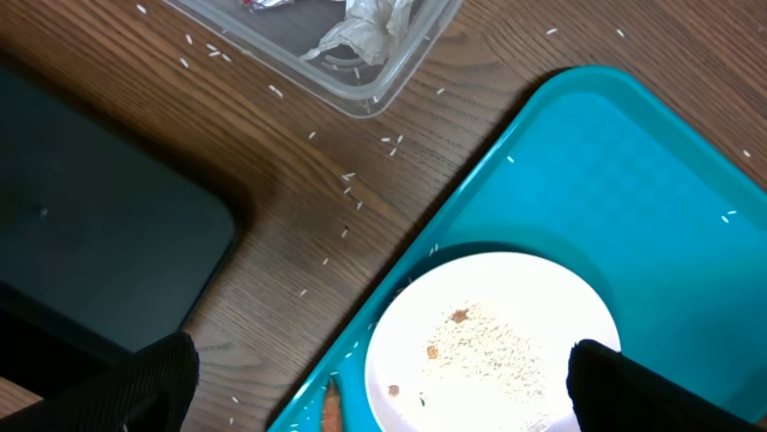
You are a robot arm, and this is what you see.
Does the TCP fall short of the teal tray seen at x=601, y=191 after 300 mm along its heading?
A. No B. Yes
A
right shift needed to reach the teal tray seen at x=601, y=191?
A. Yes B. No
A
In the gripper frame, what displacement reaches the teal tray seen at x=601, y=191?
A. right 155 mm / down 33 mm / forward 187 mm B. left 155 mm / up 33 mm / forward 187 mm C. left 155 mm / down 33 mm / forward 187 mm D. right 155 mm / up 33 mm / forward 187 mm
A
